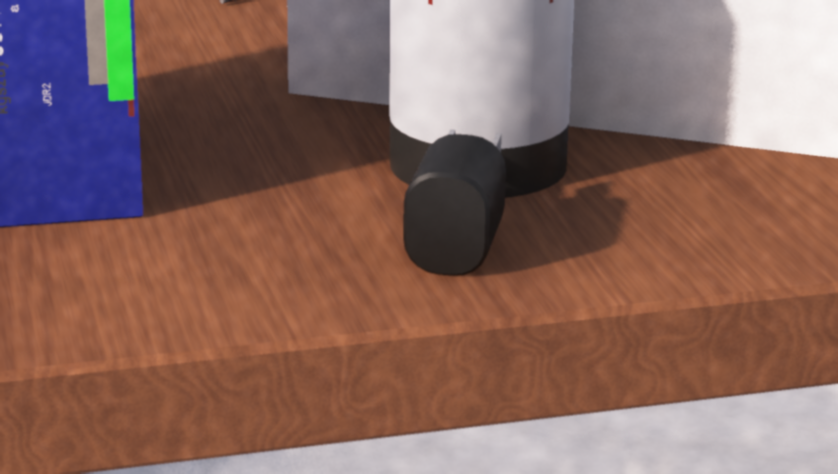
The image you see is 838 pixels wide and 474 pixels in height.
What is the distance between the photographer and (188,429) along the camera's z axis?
0.522 m

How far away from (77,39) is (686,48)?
18.3cm

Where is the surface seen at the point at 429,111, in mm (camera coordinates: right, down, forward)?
(3, -35, 598)

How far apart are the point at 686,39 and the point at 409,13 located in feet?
0.302

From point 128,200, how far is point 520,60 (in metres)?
0.113

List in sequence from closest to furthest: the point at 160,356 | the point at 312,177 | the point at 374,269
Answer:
the point at 160,356 → the point at 374,269 → the point at 312,177

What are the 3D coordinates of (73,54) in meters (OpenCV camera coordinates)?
(-0.090, -0.048, 0.566)

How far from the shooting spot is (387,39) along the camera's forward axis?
0.664 m

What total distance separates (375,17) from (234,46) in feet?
0.251

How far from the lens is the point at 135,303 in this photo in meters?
0.539

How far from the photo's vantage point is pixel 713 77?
0.638 meters

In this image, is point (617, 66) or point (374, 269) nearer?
point (374, 269)

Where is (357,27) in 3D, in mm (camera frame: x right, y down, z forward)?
(-19, -65, 665)

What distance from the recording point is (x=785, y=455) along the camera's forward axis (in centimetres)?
195.6

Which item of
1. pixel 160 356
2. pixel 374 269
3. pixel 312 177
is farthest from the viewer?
pixel 312 177

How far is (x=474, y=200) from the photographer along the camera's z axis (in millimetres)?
546

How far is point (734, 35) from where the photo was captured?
2.069 ft

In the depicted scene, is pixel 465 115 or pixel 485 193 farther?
pixel 465 115

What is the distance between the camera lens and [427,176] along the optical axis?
1.791ft

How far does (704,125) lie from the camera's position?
2.114ft

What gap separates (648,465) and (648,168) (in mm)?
1337

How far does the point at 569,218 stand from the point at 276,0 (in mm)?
215
